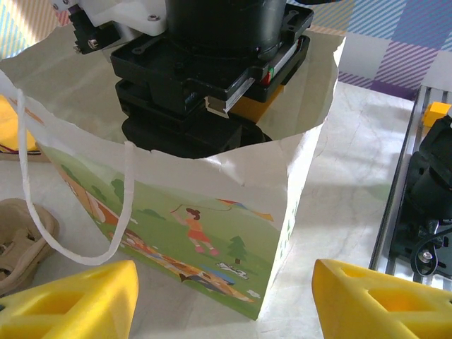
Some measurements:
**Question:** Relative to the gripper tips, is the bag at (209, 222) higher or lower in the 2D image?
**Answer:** higher

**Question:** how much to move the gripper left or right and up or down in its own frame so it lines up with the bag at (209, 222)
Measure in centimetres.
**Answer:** left 0.8 centimetres, then down 2.4 centimetres

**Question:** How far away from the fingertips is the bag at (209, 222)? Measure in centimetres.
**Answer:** 6.6 centimetres

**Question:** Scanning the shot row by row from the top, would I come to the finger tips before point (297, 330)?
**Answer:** yes

